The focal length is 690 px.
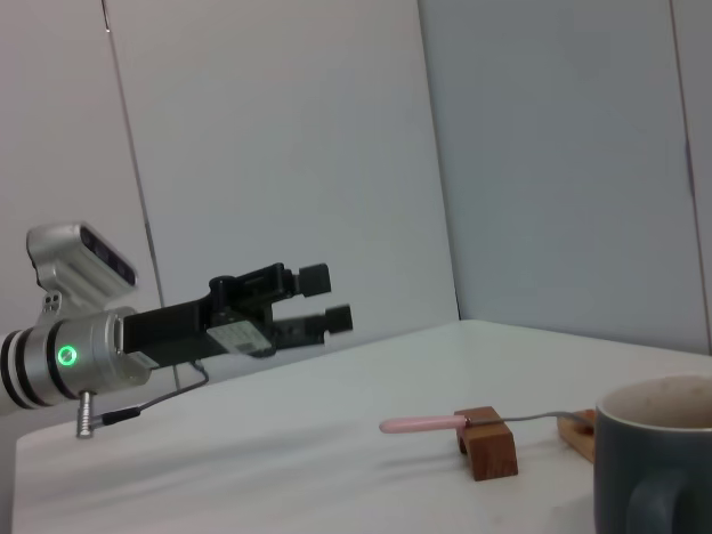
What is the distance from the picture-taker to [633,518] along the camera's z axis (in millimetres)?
269

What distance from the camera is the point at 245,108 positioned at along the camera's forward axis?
860mm

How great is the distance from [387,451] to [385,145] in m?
0.505

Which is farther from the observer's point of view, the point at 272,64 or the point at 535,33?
the point at 272,64

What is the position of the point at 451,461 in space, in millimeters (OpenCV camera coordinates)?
(68, 138, 492)

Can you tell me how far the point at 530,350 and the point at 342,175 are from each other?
1.094 feet

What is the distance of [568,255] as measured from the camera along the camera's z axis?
2.585 ft

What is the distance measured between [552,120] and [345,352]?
0.383 m

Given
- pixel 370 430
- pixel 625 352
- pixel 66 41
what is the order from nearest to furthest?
pixel 370 430, pixel 625 352, pixel 66 41

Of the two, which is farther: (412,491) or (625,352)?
(625,352)

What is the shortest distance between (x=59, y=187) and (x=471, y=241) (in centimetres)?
51.5

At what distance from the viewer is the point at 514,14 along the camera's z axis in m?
0.795

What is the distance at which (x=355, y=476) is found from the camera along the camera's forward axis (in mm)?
492

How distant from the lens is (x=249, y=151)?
2.833ft

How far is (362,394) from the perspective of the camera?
69.5cm

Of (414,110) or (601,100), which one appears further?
(414,110)

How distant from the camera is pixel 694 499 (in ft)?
0.868

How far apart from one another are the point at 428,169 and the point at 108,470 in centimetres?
57.2

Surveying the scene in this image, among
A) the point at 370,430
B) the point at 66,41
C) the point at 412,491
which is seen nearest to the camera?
the point at 412,491

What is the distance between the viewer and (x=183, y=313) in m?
0.481

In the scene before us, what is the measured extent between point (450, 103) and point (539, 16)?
0.185m

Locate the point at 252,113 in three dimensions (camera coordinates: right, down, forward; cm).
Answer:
(-12.8, -19.1, 86.3)

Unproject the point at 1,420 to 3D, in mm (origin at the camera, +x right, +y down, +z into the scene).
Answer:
(-386, 167, 763)
